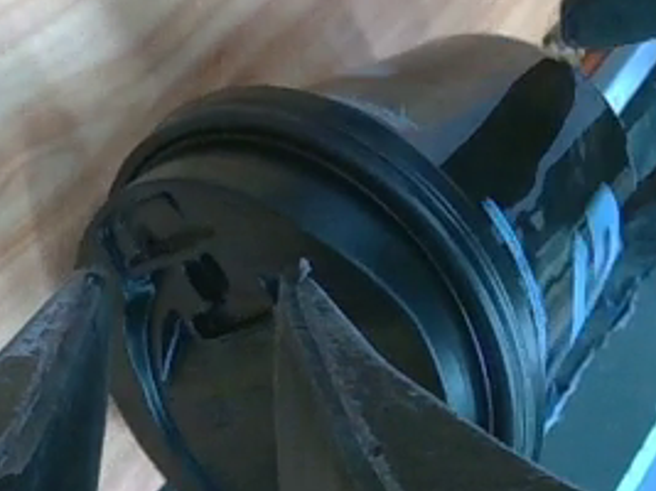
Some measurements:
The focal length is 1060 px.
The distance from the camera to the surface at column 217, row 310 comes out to 7in.
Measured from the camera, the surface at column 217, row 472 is 7in away.
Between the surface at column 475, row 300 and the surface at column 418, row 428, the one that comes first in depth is the surface at column 418, row 428.
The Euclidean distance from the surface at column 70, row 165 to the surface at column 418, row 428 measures 5in.
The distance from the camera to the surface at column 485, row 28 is 12in.
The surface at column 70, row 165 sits 8in from the camera.
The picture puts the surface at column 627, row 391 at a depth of 15in.
